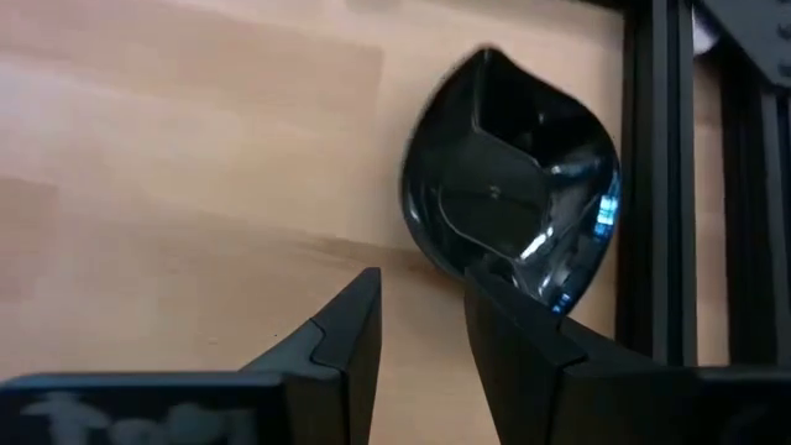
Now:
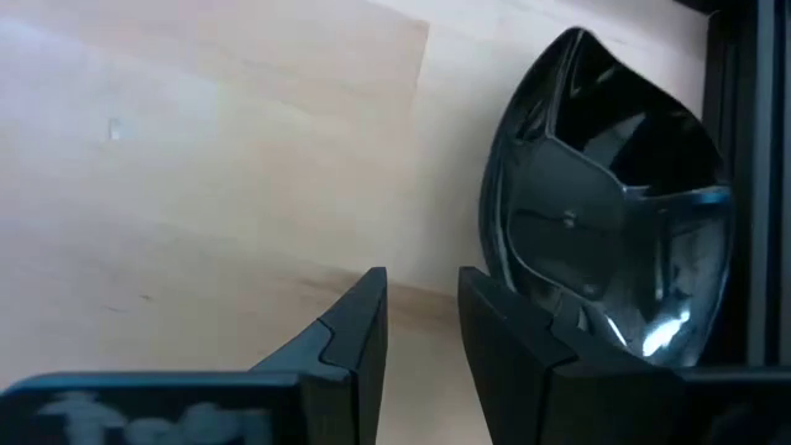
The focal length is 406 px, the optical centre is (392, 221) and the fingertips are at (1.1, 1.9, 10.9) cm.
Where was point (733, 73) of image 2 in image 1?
[633, 65]
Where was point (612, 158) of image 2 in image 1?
[529, 145]
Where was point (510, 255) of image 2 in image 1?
[444, 223]
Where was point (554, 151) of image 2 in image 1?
[478, 135]
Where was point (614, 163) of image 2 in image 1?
[531, 148]
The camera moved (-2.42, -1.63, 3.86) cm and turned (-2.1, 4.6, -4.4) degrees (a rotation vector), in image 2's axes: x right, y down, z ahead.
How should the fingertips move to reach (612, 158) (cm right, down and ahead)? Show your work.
In image 1: (529, 145)
Lens distortion: small
Without the rotation = (529, 145) rotated by (2.1, -4.6, 4.4) degrees = (500, 141)
Disparity in x = 500 - 612 = -112 px
Pixels from centre = 500 - 392 = 108 px
Depth = (focal length * move right - pixels from centre * move ahead) / disparity = (406 * (-2.42) - 108 * 3.86) / (-112) = (-982.52 - 416.88) / (-112) = -1399.4 / (-112) = 12.5 cm
Right of the camera = (x - centre x) * depth / focal length = (612 - 392) * 12.5 / 406 = 6.8 cm
Down from the camera = (y - centre y) * depth / focal length = (158 - 221) * 12.5 / 406 = -1.9 cm
From the fingertips = (right, down, depth) - fingertips = (6.8, -1.9, 12.5) - (1.1, 1.9, 10.9) = (5.7, -3.8, 1.6) cm
Between the fingers? no
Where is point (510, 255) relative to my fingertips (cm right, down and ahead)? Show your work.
In image 1: (444, 223)
Lens distortion: small
Without the rotation = (444, 223) rotated by (2.1, -4.6, 4.4) degrees = (411, 211)
Disparity in x = 411 - 510 = -99 px
Pixels from centre = 411 - 392 = 19 px
Depth = (focal length * move right - pixels from centre * move ahead) / disparity = (406 * (-2.42) - 19 * 3.86) / (-99) = (-982.52 - 73.34) / (-99) = -1055.86 / (-99) = 10.7 cm
Right of the camera = (x - centre x) * depth / focal length = (510 - 392) * 10.7 / 406 = 3.1 cm
Down from the camera = (y - centre y) * depth / focal length = (255 - 221) * 10.7 / 406 = 0.9 cm
From the fingertips = (right, down, depth) - fingertips = (3.1, 0.9, 10.7) - (1.1, 1.9, 10.9) = (2.0, -1.0, -0.2) cm
Between the fingers? maybe
